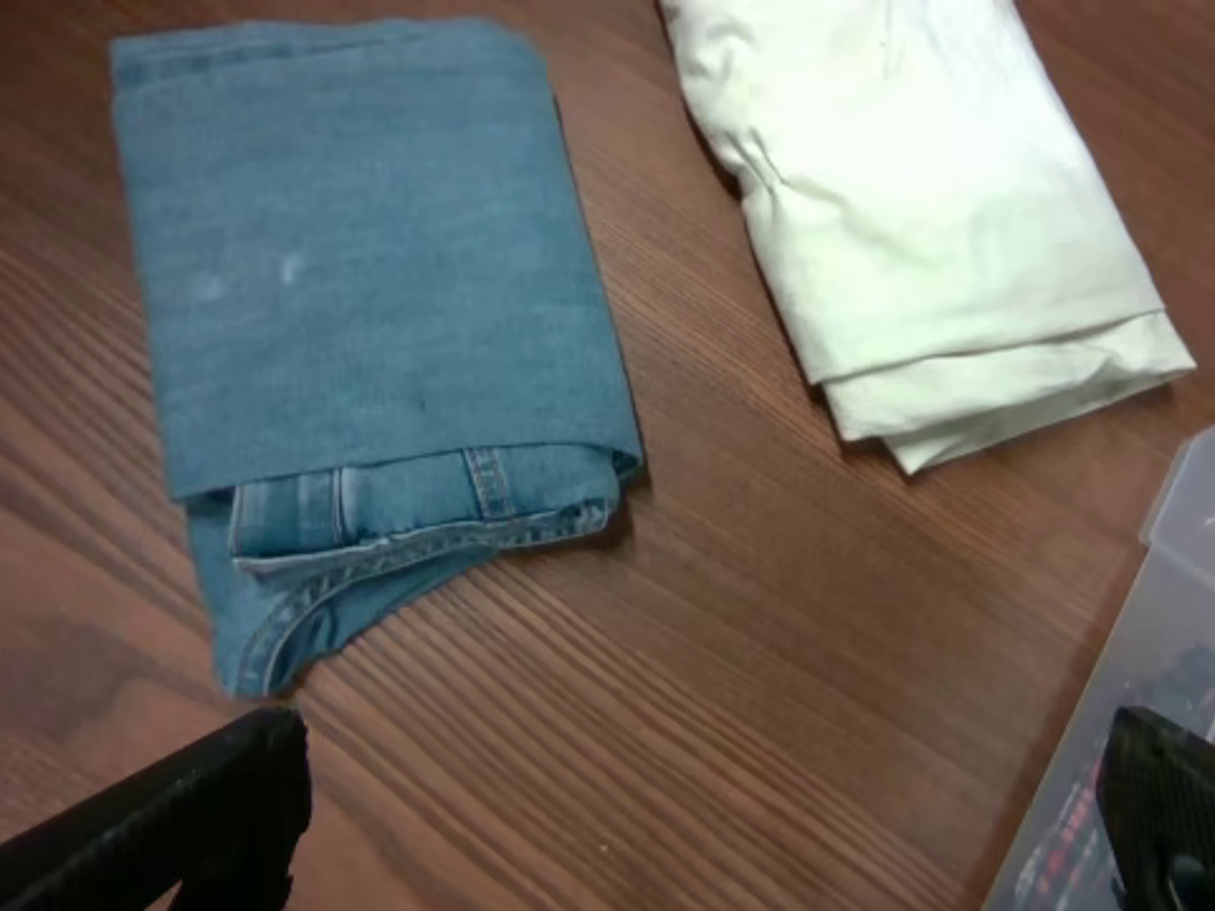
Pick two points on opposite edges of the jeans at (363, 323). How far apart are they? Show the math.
Physical size ≈ 17.3 cm
Opposite edges: (153, 376), (593, 267)
Apparent size = √((593 − 153)² + (376 − 267)²) = 453 px
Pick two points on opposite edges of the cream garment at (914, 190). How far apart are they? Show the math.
Physical size ≈ 16.5 cm
Opposite edges: (761, 258), (1069, 123)
Apparent size = √((1069 − 761)² + (258 − 123)²) = 336 px
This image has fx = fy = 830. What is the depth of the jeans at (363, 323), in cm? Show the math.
Distance = focal length × physical size / apparent size = 830 × 17.3 / 453 = 31.7 cm
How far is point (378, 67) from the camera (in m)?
0.34
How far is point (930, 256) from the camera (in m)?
0.36
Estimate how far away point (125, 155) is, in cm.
32.5
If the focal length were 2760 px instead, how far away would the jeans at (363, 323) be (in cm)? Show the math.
Distance = focal length × physical size / apparent size = 2760 × 17.3 / 453 = 105.4 cm
